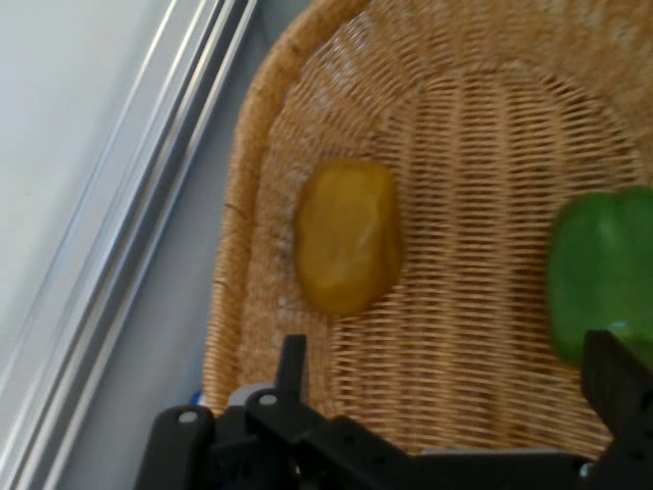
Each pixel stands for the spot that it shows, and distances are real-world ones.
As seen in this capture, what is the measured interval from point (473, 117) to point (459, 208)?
61 millimetres

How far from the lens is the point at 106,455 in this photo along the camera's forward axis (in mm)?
480

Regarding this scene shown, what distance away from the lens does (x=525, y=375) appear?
0.326 metres

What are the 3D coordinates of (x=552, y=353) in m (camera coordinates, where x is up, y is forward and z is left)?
(-0.057, 0.325, -0.118)

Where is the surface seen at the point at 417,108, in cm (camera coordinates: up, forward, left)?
(8.8, 39.9, -5.8)

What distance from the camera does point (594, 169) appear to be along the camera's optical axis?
353mm

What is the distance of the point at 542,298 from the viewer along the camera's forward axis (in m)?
0.336

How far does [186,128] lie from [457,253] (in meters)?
0.265

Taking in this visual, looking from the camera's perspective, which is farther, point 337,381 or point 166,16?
point 166,16

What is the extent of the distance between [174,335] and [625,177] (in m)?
0.367

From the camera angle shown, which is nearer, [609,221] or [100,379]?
[609,221]

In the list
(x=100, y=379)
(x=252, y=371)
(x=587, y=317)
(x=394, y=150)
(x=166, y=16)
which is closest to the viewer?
(x=587, y=317)

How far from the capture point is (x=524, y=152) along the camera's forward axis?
1.207 feet

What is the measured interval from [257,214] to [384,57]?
0.441 ft

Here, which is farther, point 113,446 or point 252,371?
point 113,446

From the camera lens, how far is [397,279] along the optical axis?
1.178 ft

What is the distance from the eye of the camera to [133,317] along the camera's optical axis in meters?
0.500

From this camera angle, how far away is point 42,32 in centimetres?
49.0

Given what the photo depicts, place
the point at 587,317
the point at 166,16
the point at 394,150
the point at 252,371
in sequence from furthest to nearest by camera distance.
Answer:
the point at 166,16, the point at 394,150, the point at 252,371, the point at 587,317

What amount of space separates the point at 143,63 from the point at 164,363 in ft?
0.850

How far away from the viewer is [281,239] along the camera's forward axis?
0.367 metres

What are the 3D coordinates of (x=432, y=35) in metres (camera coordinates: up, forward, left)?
(0.132, 0.392, -0.066)

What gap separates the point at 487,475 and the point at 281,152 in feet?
0.954
